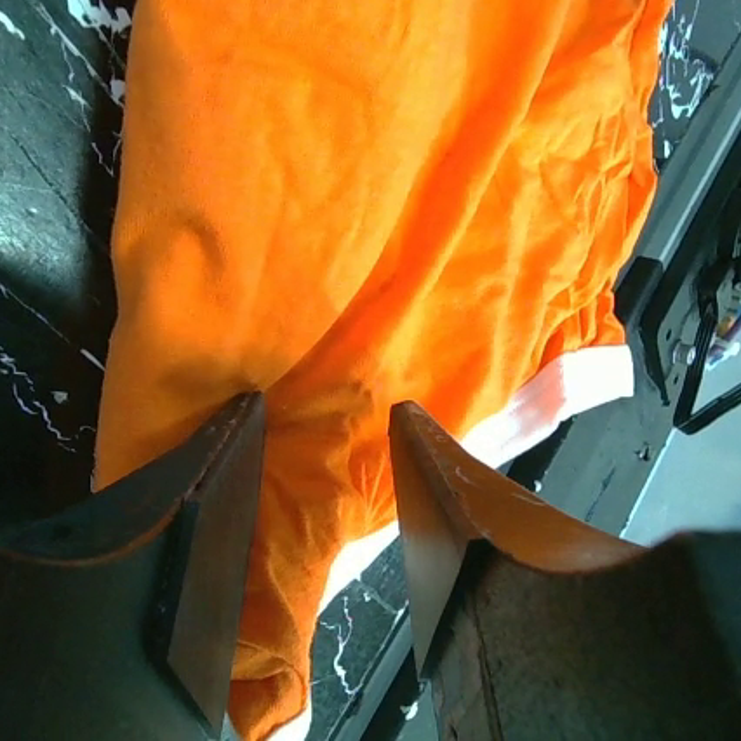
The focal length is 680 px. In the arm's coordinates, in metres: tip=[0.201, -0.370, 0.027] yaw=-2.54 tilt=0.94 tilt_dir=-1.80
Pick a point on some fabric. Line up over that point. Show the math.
Fabric: at (387, 193)
Going straight down, the gripper lands at: (320, 417)
Gap right in the picture ≈ 0.016 m
Gap up in the picture ≈ 0.047 m
Picture right, in the arm's axes = (cos(yaw), sin(yaw)) = (cos(-2.54), sin(-2.54)) = (-0.824, -0.566)
Picture up, in the arm's axes = (-sin(yaw), cos(yaw)) = (0.566, -0.824)
Move = gap right × picture right + gap up × picture up = 0.016 × (-0.824, -0.566) + 0.047 × (0.566, -0.824) = (0.013, -0.048) m
Target = tip + move = (0.201, -0.370) + (0.013, -0.048) = (0.214, -0.418) m
Distance to move = √(0.013² + (-0.048)²) = 0.050 m
Lined up to begin with (within 0.02 m)? 0.050 ≥ 0.02, so no
